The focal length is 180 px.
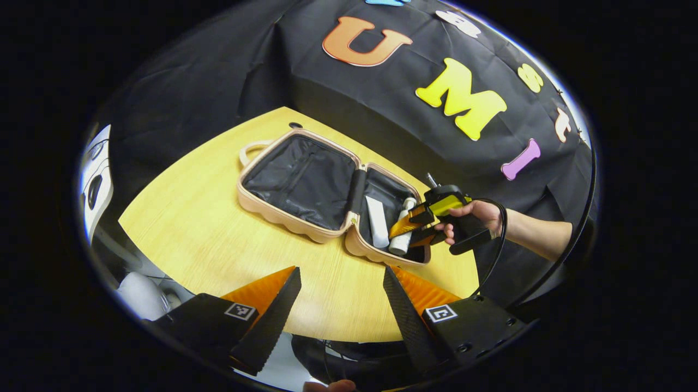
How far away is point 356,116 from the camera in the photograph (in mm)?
586

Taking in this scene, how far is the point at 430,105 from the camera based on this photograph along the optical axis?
1.591ft

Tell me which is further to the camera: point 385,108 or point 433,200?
point 385,108

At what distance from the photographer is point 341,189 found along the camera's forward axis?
1.220 feet

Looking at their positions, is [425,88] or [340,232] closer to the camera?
[340,232]

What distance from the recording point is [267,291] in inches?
3.58

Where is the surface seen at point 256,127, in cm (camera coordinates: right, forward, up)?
(-28.2, 43.2, 24.6)

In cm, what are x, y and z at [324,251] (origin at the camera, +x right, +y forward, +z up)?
(-4.5, 30.2, -11.2)

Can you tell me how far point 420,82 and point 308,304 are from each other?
29.18 inches

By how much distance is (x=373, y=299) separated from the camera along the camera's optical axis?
0.907 feet

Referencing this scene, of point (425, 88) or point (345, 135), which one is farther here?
point (345, 135)

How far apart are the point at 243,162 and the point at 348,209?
0.24 m

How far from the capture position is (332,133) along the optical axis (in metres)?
0.63

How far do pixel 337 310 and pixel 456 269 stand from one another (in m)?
0.50

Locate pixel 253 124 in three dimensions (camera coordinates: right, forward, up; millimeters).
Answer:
(-293, 432, 259)

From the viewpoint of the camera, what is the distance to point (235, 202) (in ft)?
0.88

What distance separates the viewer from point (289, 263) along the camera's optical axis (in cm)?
25.3

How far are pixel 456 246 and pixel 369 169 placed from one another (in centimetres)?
31.7

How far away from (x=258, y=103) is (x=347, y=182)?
1.914 ft

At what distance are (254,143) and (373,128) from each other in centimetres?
44.2

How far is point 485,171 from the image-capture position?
0.60 metres
